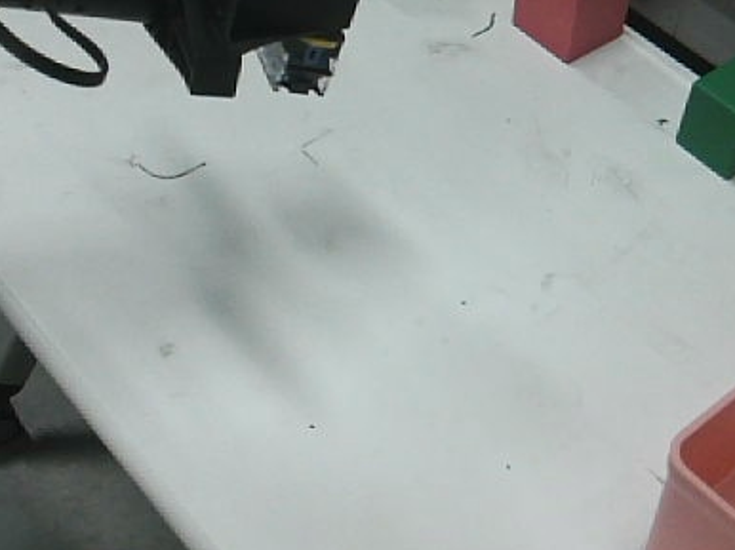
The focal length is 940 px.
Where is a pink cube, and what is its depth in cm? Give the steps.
Location: (570, 18)
Opposite edges: (515, 21), (623, 21)
Size in the image = 623 - 515 = 108 px
Actual size ≈ 7.9 cm
Distance = focal length * actual size / size in the image = 940 * 7.9 / 108 = 68.8 cm
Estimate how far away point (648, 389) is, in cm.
52.7
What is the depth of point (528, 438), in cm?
50.3
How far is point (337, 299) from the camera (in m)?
0.546
